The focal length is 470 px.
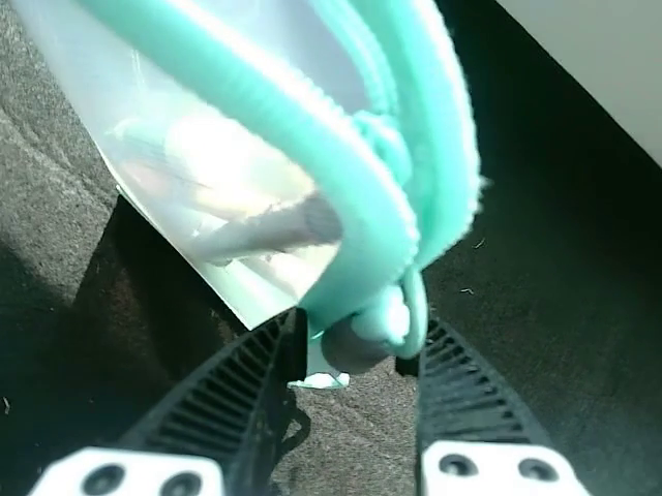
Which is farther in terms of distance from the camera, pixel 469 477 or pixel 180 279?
pixel 180 279

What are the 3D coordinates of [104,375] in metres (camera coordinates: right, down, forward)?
(-0.117, 0.063, 0.230)

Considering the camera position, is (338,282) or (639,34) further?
(639,34)

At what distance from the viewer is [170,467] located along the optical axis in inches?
2.87

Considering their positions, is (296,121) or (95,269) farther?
(95,269)

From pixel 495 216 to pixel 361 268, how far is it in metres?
0.219

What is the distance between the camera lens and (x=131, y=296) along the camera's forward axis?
240 mm

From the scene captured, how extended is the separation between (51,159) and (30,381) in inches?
4.37

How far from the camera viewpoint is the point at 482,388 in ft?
0.318

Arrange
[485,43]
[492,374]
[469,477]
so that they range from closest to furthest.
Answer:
[469,477]
[492,374]
[485,43]

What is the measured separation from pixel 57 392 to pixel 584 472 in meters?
0.299

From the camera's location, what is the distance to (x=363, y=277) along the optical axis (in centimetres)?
10.5

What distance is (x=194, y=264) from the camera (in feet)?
0.799

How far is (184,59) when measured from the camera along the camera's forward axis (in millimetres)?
72

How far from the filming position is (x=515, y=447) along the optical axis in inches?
3.12

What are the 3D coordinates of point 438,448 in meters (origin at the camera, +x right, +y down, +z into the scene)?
(0.016, 0.034, 0.079)

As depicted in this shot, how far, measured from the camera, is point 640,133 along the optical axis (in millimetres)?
339

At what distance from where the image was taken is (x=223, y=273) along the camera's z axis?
240 mm

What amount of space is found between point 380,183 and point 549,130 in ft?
0.912

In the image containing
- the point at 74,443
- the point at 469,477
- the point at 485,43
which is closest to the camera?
the point at 469,477

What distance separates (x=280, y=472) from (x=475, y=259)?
0.165 m

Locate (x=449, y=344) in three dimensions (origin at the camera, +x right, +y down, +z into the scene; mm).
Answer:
(26, 23, 113)
